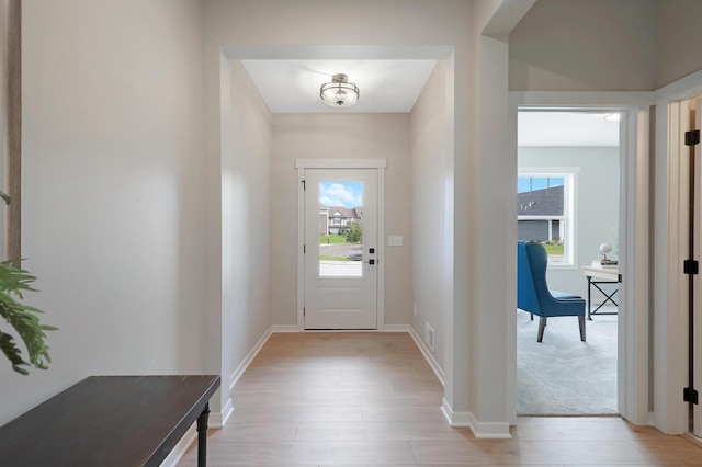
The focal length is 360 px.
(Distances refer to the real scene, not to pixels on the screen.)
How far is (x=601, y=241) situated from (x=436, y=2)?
17.4 feet

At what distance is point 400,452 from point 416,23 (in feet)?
8.40

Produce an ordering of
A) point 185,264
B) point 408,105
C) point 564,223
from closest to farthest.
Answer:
point 185,264, point 408,105, point 564,223

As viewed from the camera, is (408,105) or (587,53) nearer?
(587,53)

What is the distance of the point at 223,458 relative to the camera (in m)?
1.95

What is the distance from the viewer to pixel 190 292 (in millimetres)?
2109

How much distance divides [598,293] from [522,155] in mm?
2589

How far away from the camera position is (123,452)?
0.85 meters

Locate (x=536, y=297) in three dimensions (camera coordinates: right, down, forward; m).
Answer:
(2.05, 0.71, 3.97)

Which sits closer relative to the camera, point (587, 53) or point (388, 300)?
point (587, 53)

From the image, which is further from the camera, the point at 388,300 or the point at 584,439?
the point at 388,300

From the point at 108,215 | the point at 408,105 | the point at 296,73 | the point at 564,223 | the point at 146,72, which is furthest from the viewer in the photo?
the point at 564,223

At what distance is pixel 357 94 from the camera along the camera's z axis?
3406 millimetres

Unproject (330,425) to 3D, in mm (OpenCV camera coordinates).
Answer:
(-128, 1214, 2271)

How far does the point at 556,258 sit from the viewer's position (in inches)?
239

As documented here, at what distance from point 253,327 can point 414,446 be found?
2.07 metres

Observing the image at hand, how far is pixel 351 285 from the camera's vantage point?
14.6ft

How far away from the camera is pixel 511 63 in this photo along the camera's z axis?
2.30 metres

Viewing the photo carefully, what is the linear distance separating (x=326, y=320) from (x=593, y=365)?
2781 millimetres

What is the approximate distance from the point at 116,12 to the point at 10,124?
751mm

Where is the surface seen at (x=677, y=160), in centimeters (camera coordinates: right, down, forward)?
(199, -45, 220)

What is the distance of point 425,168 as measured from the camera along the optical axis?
3.63 m

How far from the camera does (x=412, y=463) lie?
192cm
